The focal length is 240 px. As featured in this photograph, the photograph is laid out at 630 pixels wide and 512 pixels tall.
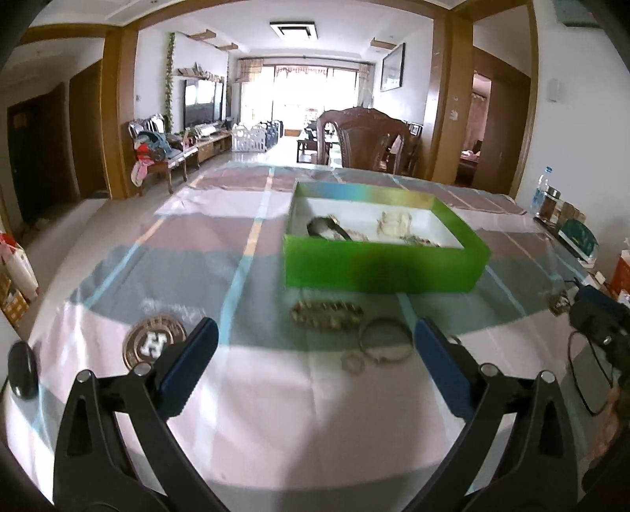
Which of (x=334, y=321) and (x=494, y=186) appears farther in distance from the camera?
(x=494, y=186)

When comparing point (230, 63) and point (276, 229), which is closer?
point (276, 229)

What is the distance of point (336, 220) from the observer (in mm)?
434

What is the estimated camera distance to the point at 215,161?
12.541 ft

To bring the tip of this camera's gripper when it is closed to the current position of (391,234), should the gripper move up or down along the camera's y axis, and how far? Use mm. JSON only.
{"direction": "up", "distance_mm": 62}

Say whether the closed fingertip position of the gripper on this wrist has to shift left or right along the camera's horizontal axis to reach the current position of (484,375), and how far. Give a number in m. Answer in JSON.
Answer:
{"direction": "right", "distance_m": 0.057}

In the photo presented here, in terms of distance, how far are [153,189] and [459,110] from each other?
3.678 meters

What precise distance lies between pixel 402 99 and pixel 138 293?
3930mm

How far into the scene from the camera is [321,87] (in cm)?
490.3

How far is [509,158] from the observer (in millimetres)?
2178

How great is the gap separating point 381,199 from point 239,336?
34.2 centimetres

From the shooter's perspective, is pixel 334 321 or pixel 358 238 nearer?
pixel 334 321

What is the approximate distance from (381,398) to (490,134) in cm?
366.5

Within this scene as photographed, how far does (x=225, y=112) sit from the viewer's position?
4749mm

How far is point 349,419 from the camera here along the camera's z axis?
6.36 inches

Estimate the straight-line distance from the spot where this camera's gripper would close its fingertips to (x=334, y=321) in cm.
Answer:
12.4

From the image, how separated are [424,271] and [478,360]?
13.1 cm

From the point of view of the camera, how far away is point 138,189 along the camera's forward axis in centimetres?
247.5

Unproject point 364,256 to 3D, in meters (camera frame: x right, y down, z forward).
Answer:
(0.053, 0.007, 0.261)

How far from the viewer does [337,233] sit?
0.397 m

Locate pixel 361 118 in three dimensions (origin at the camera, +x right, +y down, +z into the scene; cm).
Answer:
(21.1, -60.7, 98.9)

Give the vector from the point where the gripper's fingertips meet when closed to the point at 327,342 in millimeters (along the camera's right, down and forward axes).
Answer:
(12, 58, 98)

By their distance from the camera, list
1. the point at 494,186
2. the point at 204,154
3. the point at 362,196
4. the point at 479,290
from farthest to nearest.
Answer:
1. the point at 204,154
2. the point at 494,186
3. the point at 362,196
4. the point at 479,290

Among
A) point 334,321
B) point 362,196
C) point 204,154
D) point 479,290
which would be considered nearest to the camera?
point 334,321

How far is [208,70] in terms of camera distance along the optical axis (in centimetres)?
346.8

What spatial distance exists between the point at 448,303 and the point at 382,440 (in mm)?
202

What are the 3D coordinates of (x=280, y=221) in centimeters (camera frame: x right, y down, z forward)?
(-6.4, -5.2, 43.4)
